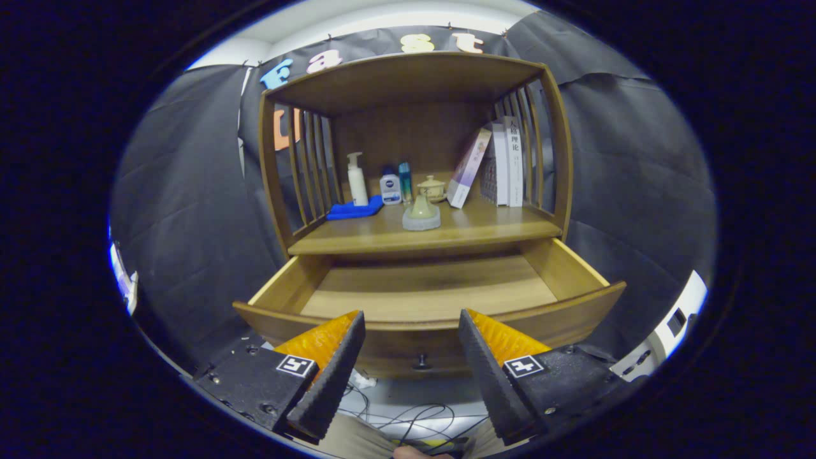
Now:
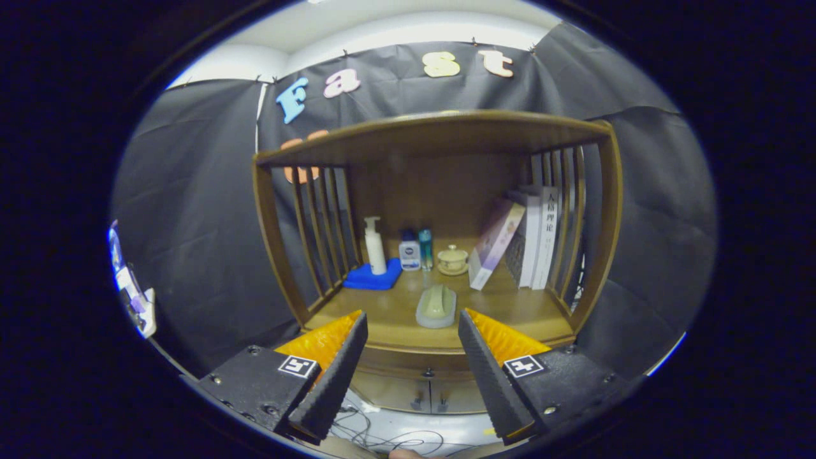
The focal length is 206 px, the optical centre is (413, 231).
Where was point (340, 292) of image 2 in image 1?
[324, 224]
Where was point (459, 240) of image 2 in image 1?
[436, 173]
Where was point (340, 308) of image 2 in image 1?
[324, 234]
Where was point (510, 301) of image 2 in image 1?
[491, 217]
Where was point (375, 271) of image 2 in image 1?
[357, 204]
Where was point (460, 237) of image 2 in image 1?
[436, 171]
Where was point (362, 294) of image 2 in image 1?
[346, 223]
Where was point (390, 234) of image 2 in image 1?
[371, 174]
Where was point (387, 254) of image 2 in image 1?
[369, 191]
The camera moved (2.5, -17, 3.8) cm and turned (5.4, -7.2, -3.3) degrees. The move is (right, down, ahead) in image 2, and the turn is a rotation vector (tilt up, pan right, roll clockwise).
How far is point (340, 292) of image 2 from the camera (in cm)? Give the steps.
Match in image 1: (324, 224)
Lens distortion: too large to triangulate
Estimated depth ≈ 49.3 cm
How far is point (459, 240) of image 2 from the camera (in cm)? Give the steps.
Match in image 1: (436, 173)
Lens distortion: too large to triangulate
Estimated depth ≈ 59.2 cm
